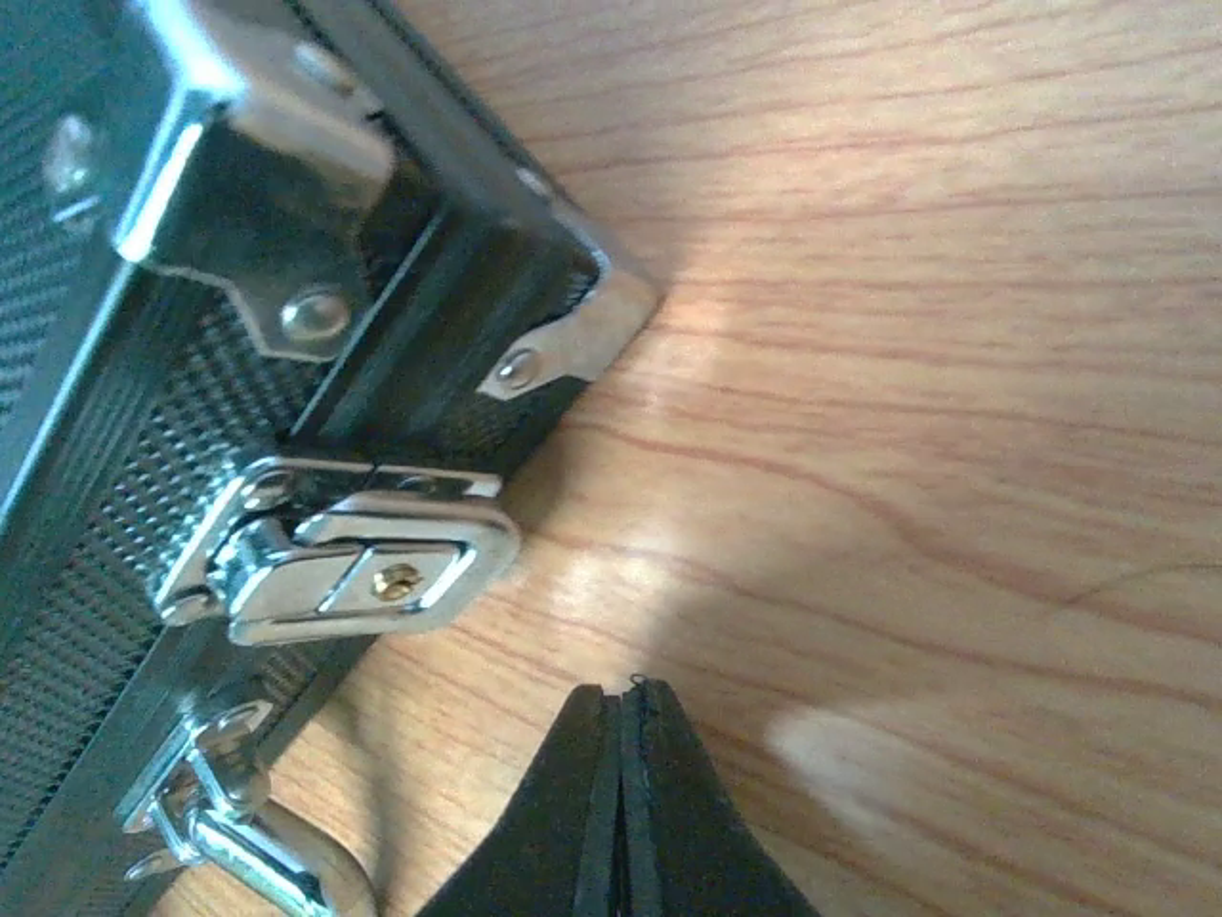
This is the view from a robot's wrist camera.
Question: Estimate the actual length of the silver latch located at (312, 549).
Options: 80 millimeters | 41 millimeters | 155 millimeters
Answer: 41 millimeters

